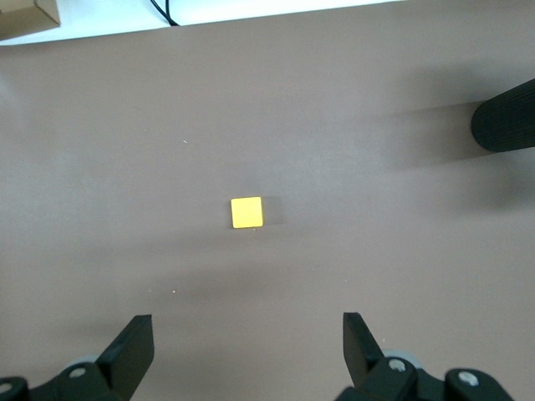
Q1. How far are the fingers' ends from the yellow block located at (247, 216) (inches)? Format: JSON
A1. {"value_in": 14.7}

